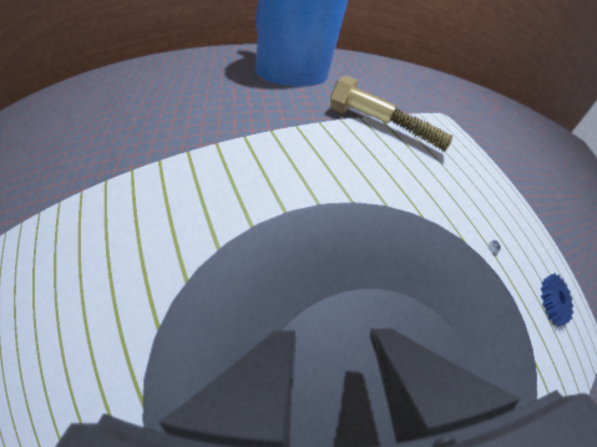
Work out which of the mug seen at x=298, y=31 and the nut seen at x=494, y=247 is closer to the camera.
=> The nut
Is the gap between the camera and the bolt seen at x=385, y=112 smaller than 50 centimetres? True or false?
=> True
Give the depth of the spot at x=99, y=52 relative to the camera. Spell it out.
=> Thirty centimetres
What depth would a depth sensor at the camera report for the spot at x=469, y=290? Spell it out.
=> Thirteen centimetres
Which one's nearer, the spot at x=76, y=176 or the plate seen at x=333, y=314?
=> The plate seen at x=333, y=314
